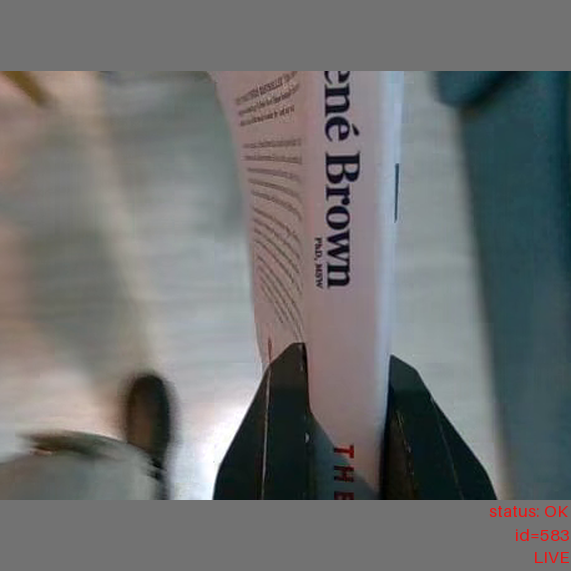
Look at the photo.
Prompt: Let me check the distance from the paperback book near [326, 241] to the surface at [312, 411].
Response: About 26 millimeters.

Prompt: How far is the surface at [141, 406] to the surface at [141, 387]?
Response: About 25 millimeters.

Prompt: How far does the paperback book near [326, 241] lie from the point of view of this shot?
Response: About 69 millimeters.

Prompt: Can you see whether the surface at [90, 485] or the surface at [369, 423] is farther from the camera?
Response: The surface at [90, 485].

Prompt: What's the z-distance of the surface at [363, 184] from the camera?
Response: About 66 millimeters.

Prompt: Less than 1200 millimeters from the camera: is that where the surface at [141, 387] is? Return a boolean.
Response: True

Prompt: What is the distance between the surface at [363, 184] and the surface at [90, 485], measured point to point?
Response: About 309 millimeters.

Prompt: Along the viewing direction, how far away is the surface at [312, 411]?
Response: About 76 millimeters.

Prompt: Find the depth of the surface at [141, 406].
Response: About 639 millimeters.

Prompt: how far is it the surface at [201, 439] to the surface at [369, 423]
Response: About 610 millimeters.

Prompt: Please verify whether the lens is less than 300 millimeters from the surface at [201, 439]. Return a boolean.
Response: False

